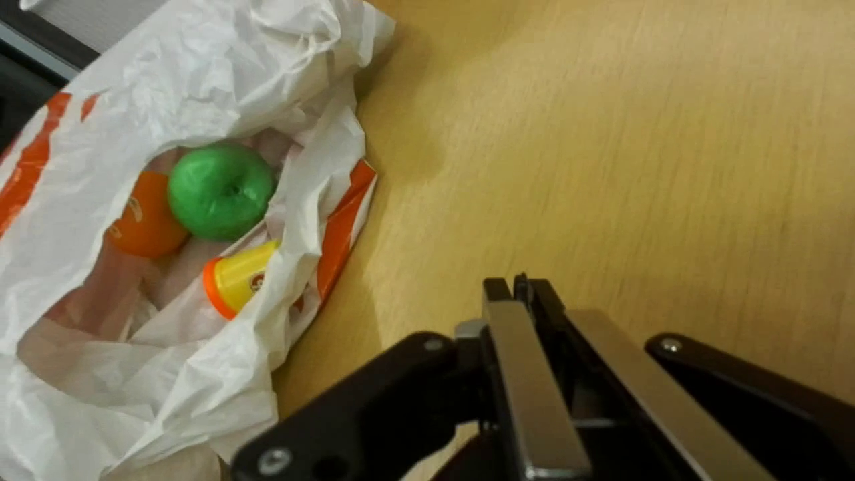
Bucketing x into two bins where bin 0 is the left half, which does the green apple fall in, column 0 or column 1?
column 0
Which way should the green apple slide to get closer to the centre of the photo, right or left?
right
